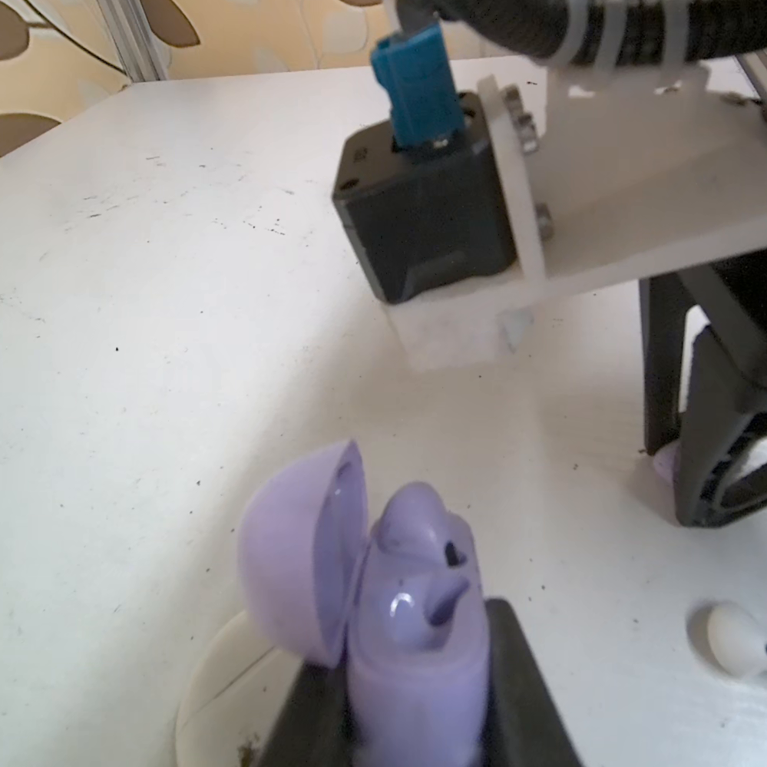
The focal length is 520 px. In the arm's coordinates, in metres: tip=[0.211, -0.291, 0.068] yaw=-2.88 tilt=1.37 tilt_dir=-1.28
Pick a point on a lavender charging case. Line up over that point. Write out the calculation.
Lavender charging case: pixel (367, 597)
Where the gripper would land: (420, 626)
Gap right in the picture ~ -0.007 m
Gap up in the picture ~ 0.000 m
Picture right, in the arm's axes = (cos(yaw), sin(yaw)) = (cos(-2.88), sin(-2.88)) = (-0.966, -0.259)
Picture up, in the arm's axes = (-sin(yaw), cos(yaw)) = (0.259, -0.966)
Move = gap right * picture right + gap up * picture up = -0.007 * (-0.966, -0.259) + 0.000 * (0.259, -0.966) = (0.007, 0.002) m
Target = tip + move = (0.211, -0.291) + (0.007, 0.002) = (0.218, -0.289) m
Length of the move = sqrt(0.007**2 + 0.002**2) = 0.007 m
Already lined up (within 0.02 m)? 0.007 < 0.02, so yes
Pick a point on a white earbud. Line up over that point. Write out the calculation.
White earbud: pixel (745, 652)
Where the gripper would land: (420, 626)
Gap right in the picture ~ 0.075 m
Gap up in the picture ~ 0.012 m (as if seen from straight overhead; perspective puts the point's pixel below the landing spot)
Picture right, in the arm's axes = (cos(yaw), sin(yaw)) = (cos(-2.88), sin(-2.88)) = (-0.966, -0.259)
Picture up, in the arm's axes = (-sin(yaw), cos(yaw)) = (0.259, -0.966)
Move = gap right * picture right + gap up * picture up = 0.075 * (-0.966, -0.259) + 0.012 * (0.259, -0.966) = (-0.069, -0.031) m
Target = tip + move = (0.211, -0.291) + (-0.069, -0.031) = (0.142, -0.322) m
Length of the move = sqrt((-0.069)**2 + (-0.031)**2) = 0.076 m
Already lined up (within 0.02 m)? 0.076 >= 0.02, so no
